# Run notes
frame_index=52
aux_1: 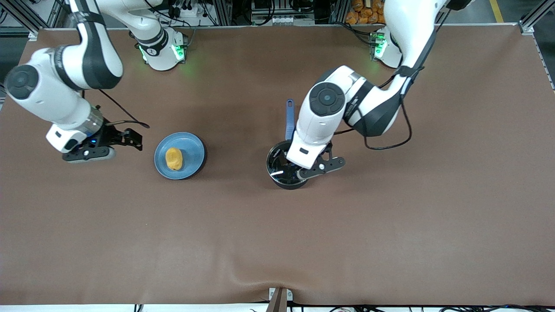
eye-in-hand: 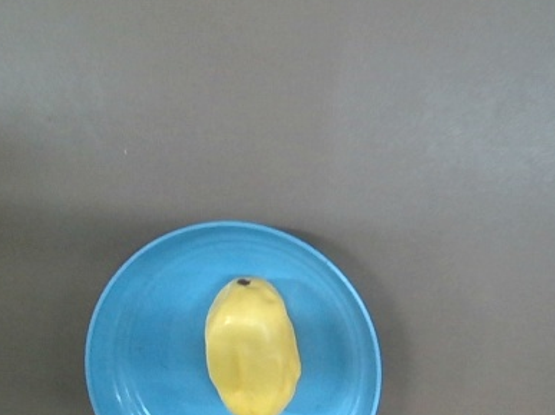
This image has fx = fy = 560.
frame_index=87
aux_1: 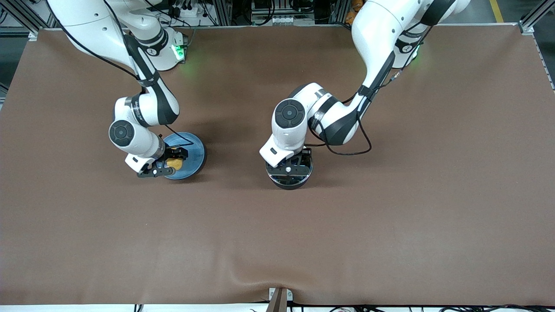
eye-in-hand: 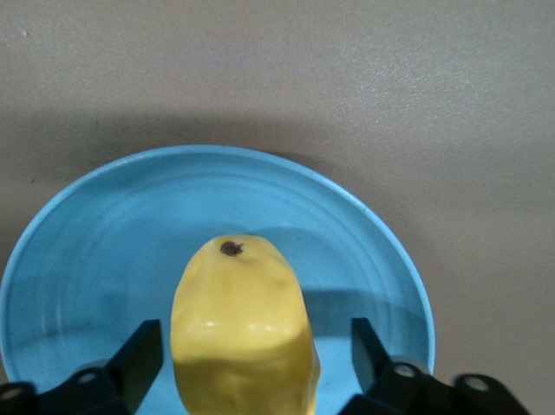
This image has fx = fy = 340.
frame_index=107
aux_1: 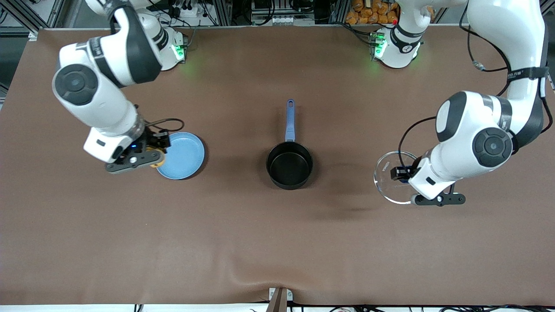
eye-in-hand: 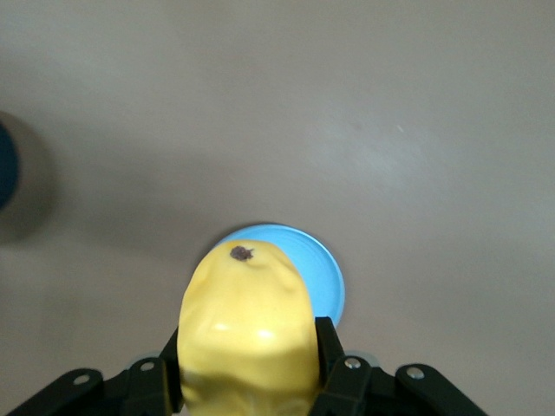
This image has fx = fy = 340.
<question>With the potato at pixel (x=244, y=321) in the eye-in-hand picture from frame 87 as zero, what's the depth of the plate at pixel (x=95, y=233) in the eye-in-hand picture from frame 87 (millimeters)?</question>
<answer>51 mm</answer>
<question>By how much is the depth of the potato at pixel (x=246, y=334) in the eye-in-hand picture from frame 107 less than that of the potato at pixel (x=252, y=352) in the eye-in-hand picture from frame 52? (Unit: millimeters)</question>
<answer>219 mm</answer>
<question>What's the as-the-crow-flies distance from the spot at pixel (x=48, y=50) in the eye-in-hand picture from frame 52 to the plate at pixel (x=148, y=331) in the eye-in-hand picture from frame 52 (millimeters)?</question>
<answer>204 mm</answer>
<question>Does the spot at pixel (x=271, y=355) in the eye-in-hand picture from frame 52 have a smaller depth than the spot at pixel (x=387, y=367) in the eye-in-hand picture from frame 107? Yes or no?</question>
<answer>yes</answer>
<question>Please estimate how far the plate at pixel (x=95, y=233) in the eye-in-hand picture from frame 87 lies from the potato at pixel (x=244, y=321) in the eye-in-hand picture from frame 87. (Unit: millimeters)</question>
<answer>93 mm</answer>
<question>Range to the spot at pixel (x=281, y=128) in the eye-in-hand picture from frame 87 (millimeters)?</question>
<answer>149 mm</answer>
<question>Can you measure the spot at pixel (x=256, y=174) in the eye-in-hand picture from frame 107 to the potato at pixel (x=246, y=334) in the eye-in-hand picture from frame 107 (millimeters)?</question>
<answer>351 mm</answer>
